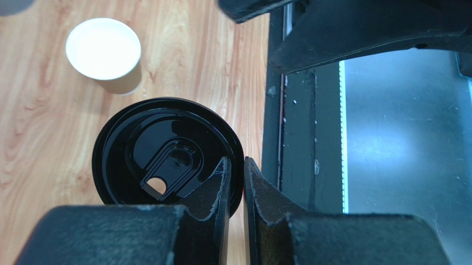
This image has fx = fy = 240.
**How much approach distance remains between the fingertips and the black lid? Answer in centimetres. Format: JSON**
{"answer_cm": 2.1}

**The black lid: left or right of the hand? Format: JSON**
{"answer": "left"}

